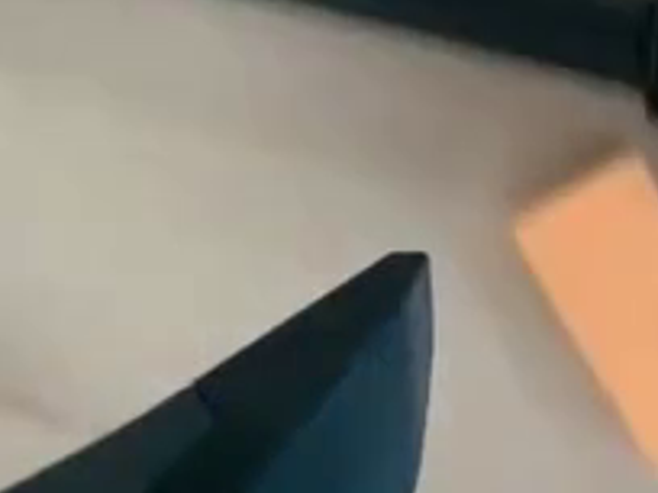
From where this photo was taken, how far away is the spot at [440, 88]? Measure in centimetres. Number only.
21.2
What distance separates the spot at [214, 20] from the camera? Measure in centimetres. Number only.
21.8
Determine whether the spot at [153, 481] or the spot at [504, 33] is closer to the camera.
spot at [153, 481]
